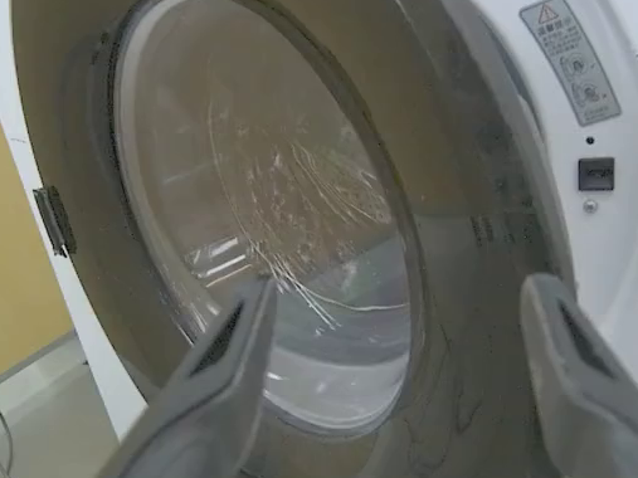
Say the depth of the surface at (600, 116). (in millimetres)
approximately 362 mm
Give me the range from the camera to the surface at (629, 457). (in millimetres)
approximately 68 mm
nearer the camera? the surface at (35, 272) or the surface at (609, 68)
the surface at (609, 68)
Looking at this photo, what's the depth of the surface at (610, 258) (millimetres)?
approximately 391 mm
How long would a straight line from the surface at (609, 68) to the surface at (610, 258) be (millimetres)?
approximately 123 mm
Tell me how far into the scene the surface at (627, 86) sits, measured from the camera. (in millimetres)
approximately 347 mm
